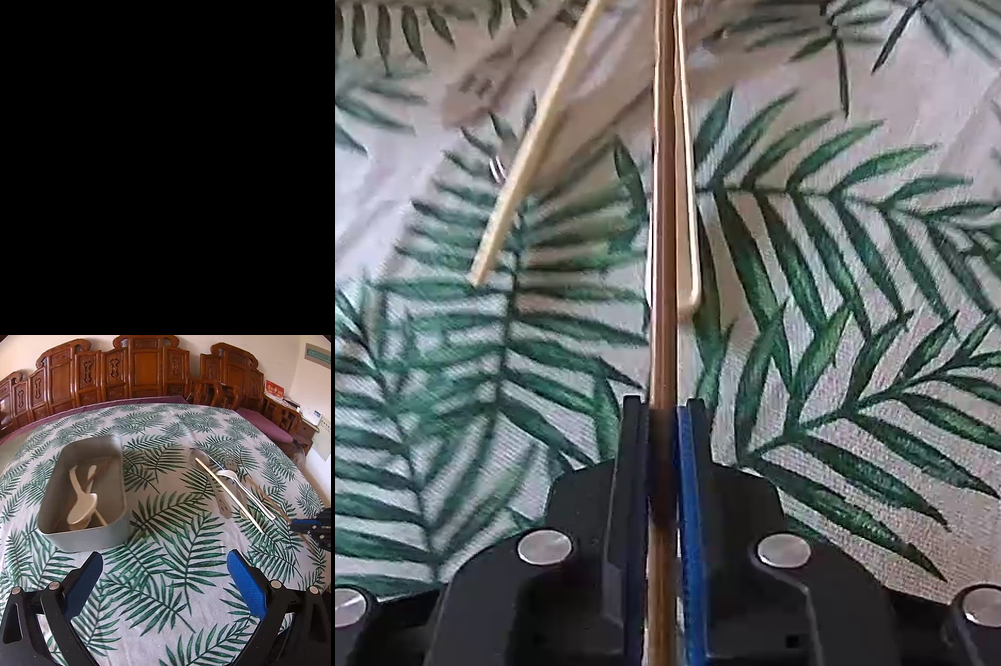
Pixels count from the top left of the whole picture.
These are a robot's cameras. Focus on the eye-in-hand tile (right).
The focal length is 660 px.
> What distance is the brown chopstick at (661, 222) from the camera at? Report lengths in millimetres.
About 148 millimetres.
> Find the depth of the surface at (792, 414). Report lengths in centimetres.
That's 15.1 centimetres.
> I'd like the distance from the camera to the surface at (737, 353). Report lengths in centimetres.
15.7 centimetres, roughly.
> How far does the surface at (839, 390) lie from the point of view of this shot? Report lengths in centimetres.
Around 15.2 centimetres.
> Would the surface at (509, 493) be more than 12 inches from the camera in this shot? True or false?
false
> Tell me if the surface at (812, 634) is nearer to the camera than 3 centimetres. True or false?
false
